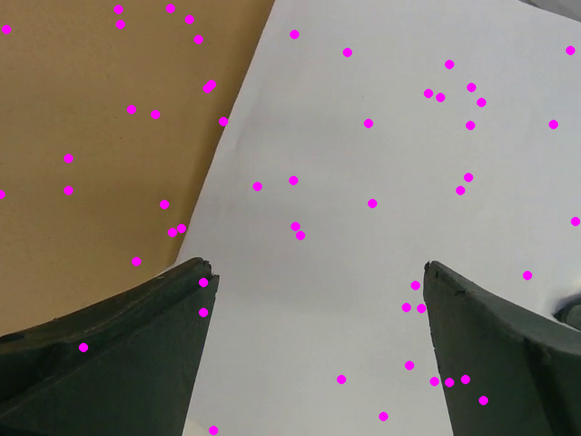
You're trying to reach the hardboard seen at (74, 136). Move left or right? Left.
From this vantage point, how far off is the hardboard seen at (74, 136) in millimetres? 291mm.
